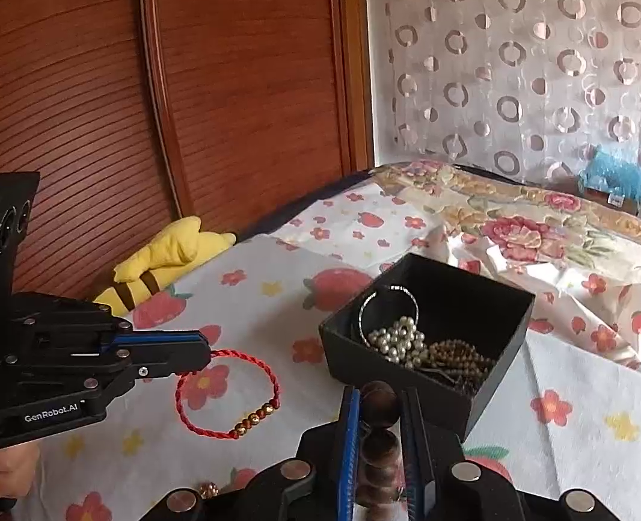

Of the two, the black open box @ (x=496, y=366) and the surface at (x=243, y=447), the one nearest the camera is the black open box @ (x=496, y=366).
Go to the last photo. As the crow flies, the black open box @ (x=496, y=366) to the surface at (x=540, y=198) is 1184 mm.
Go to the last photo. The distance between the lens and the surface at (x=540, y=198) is 1148 mm.
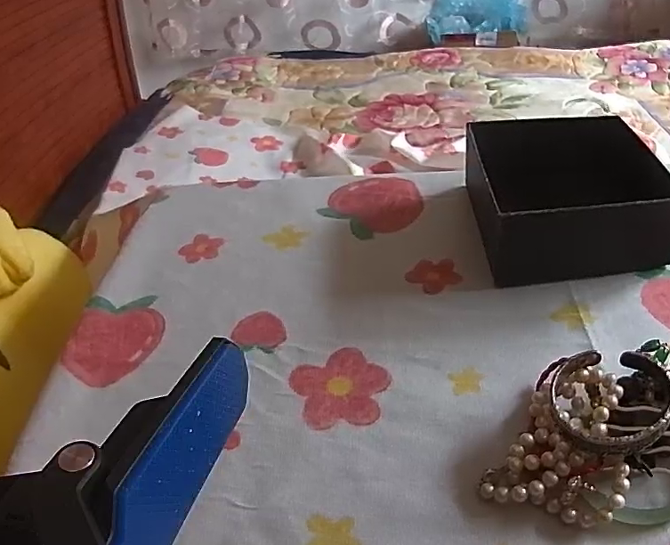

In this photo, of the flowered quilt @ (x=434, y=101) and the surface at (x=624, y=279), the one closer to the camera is the surface at (x=624, y=279).
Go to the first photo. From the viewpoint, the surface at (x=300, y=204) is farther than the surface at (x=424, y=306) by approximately 828 mm.
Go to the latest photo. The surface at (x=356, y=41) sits 2072 mm from the camera.
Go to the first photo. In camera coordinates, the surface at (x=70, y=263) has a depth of 765 mm.
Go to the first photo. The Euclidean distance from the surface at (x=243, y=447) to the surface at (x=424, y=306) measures 206 mm.
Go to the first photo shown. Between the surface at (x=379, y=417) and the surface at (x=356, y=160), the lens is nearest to the surface at (x=379, y=417).
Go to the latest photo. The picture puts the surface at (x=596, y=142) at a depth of 385 mm.
